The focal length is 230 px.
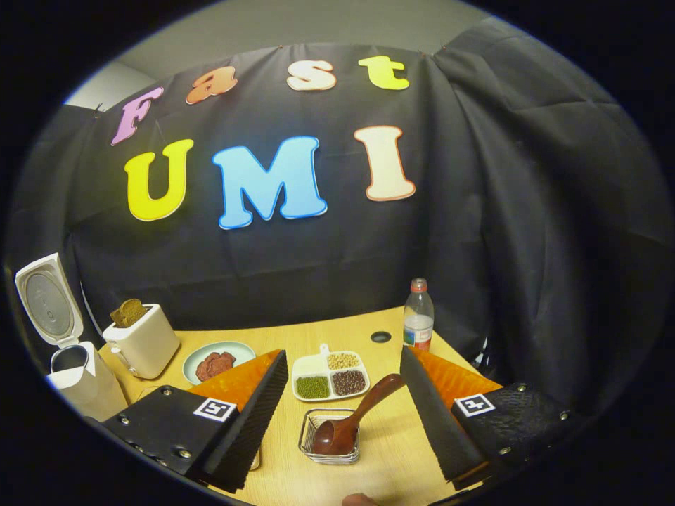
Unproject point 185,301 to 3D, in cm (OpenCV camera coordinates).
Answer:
(-55.0, 19.7, 66.8)

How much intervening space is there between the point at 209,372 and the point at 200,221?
0.523m

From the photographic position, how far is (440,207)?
72.0 centimetres

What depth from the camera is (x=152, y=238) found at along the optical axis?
0.608 m

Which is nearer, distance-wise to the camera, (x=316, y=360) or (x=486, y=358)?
(x=316, y=360)

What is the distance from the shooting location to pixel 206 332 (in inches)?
24.71

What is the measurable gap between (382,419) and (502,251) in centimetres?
64.0

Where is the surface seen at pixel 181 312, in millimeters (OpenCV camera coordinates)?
(-583, 247, 670)

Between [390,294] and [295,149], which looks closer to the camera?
[295,149]

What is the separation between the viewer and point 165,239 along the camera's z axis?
2.040ft

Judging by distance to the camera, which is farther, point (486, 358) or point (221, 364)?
point (486, 358)

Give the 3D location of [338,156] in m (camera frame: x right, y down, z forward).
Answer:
(0.003, -0.362, 0.685)

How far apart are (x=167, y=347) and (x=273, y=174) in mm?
681

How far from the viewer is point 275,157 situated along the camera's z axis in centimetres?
65.7

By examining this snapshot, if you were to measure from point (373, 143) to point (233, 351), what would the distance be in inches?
33.36

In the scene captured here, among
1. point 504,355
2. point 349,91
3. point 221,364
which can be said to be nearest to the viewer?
point 221,364

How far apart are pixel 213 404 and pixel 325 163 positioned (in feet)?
2.429

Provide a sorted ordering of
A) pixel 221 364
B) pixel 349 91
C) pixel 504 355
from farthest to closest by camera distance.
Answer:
pixel 349 91
pixel 504 355
pixel 221 364

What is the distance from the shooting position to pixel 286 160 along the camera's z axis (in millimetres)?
666

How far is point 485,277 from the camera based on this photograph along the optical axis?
0.676 metres

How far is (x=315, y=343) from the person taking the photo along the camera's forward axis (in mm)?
563

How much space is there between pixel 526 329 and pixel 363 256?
2.004 ft

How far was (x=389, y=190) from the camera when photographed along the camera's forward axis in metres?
0.719
